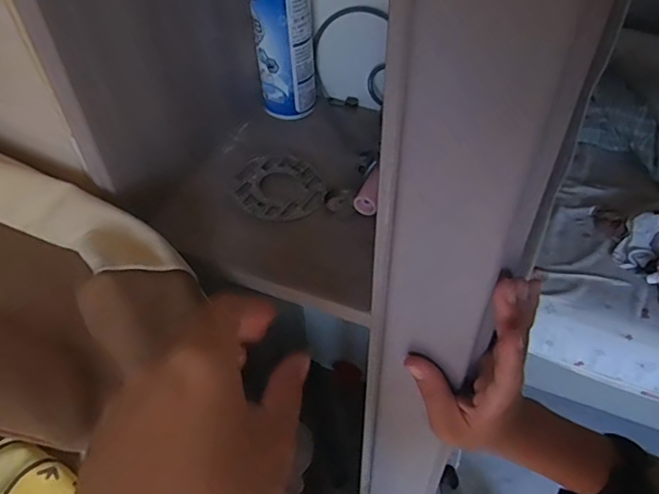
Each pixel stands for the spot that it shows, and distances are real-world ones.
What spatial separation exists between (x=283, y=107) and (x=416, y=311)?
266mm

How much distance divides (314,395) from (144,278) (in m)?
0.49

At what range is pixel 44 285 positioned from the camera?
371 millimetres

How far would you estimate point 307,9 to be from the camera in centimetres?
44.1

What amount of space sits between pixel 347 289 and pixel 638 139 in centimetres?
147.8

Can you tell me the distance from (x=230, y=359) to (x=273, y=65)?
1.076 feet

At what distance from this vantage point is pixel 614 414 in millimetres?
1333

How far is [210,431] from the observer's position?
0.18 metres

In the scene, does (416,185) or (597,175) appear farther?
(597,175)

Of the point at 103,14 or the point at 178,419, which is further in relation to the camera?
the point at 103,14

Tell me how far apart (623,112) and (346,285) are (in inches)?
58.71

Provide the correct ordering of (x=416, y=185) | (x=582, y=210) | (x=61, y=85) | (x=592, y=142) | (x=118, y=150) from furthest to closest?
(x=592, y=142), (x=582, y=210), (x=118, y=150), (x=61, y=85), (x=416, y=185)

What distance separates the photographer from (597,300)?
1.19 m

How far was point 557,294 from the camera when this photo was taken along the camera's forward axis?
121.9cm

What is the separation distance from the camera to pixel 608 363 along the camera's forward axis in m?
1.23

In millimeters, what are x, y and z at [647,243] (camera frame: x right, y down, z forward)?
(812, -9, 1274)

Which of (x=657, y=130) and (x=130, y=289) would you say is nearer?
(x=130, y=289)

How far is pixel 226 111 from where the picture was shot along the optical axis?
46.6 centimetres

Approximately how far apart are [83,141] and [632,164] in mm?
1551

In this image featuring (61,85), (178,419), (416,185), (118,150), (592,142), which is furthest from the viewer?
(592,142)

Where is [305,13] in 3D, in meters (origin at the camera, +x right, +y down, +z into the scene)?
(-0.019, -0.191, 0.439)

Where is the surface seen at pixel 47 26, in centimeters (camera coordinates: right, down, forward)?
(-14.6, -11.5, 29.4)

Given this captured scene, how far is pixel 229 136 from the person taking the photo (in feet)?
1.56
